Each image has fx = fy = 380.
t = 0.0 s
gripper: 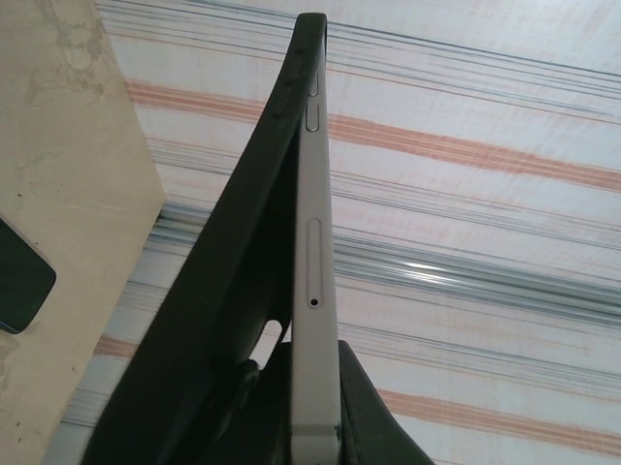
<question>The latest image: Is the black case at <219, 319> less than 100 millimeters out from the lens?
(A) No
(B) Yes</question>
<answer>(B) Yes</answer>
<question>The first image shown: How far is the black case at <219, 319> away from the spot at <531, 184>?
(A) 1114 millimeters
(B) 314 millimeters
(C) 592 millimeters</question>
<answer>(C) 592 millimeters</answer>
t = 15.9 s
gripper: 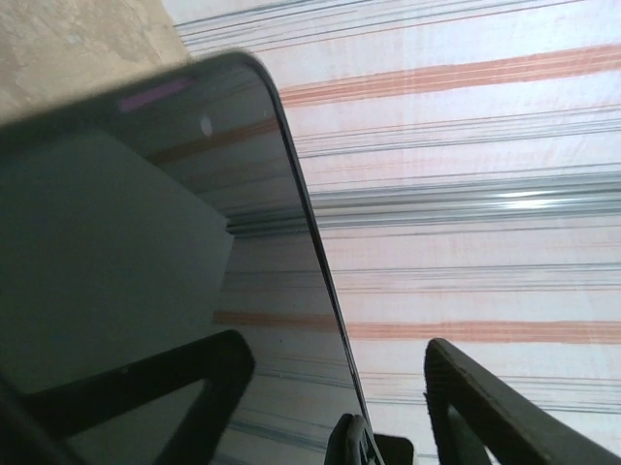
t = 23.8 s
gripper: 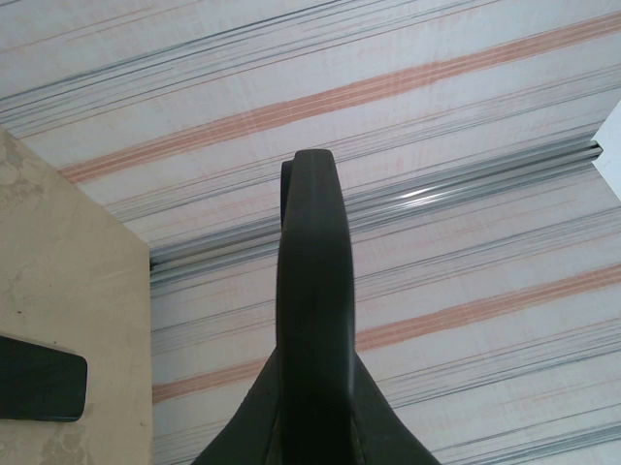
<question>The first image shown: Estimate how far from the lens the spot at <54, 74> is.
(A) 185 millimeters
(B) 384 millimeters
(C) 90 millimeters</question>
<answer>(B) 384 millimeters</answer>
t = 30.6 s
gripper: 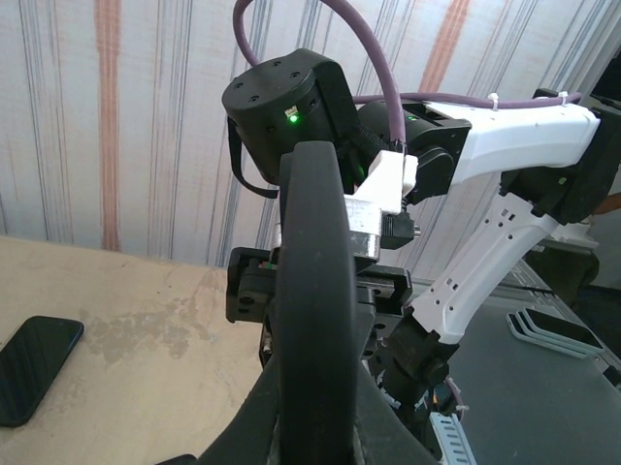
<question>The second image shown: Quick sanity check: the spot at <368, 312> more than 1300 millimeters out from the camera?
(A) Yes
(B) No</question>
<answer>(B) No</answer>
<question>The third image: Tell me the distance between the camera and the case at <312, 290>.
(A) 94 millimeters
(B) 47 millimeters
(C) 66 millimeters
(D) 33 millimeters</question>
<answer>(C) 66 millimeters</answer>
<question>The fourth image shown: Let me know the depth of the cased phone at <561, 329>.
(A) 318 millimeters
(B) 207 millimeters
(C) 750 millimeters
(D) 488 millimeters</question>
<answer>(C) 750 millimeters</answer>
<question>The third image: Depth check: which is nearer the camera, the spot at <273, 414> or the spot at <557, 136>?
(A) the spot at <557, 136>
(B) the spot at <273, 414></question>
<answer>(B) the spot at <273, 414></answer>
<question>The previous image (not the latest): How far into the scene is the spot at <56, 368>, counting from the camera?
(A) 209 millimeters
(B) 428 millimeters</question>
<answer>(B) 428 millimeters</answer>
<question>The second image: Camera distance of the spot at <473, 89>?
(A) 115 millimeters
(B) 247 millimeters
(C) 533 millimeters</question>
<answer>(C) 533 millimeters</answer>
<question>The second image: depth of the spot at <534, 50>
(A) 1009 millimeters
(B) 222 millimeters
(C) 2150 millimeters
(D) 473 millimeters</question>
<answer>(D) 473 millimeters</answer>
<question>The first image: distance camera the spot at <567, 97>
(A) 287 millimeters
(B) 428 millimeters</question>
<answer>(B) 428 millimeters</answer>
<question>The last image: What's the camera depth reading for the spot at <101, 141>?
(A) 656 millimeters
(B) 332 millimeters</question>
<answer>(A) 656 millimeters</answer>
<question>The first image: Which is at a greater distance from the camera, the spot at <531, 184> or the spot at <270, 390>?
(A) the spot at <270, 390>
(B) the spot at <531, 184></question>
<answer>(B) the spot at <531, 184></answer>
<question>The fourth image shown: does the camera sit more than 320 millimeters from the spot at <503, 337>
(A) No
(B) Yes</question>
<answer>(B) Yes</answer>
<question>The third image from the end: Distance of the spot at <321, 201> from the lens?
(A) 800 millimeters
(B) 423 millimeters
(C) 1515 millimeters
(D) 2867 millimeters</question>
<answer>(A) 800 millimeters</answer>
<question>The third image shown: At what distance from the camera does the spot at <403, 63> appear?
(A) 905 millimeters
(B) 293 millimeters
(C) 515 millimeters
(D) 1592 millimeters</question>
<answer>(C) 515 millimeters</answer>
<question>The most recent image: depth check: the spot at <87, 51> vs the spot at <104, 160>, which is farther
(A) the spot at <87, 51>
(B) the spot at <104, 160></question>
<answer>(B) the spot at <104, 160></answer>
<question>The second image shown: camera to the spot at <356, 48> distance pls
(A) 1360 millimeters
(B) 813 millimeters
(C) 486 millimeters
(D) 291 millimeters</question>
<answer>(C) 486 millimeters</answer>
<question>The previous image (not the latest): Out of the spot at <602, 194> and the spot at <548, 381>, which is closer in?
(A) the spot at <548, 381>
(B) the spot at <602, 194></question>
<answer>(A) the spot at <548, 381></answer>
